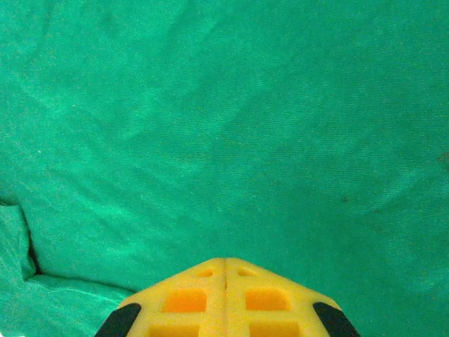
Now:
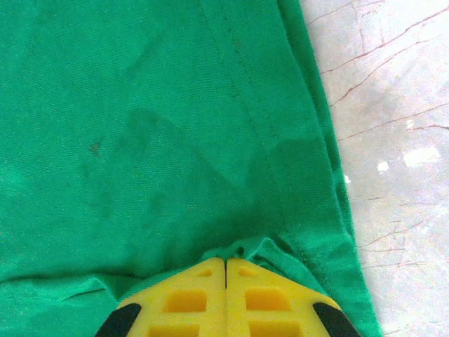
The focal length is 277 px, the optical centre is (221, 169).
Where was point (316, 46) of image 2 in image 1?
out of view
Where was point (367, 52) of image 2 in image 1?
out of view
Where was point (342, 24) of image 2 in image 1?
out of view
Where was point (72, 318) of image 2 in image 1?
out of view
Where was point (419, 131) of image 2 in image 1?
out of view
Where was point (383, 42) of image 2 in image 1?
out of view
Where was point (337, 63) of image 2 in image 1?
out of view
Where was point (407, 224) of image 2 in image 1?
out of view
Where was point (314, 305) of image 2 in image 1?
on the gripper
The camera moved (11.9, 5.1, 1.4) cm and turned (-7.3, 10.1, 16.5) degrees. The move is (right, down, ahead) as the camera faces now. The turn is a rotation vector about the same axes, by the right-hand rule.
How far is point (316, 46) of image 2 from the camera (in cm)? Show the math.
In image 1: out of view, so can't triangulate
Estimated depth ≈ 7.5 cm
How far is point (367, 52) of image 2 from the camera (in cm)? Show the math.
In image 1: out of view, so can't triangulate
Estimated depth ≈ 7.3 cm
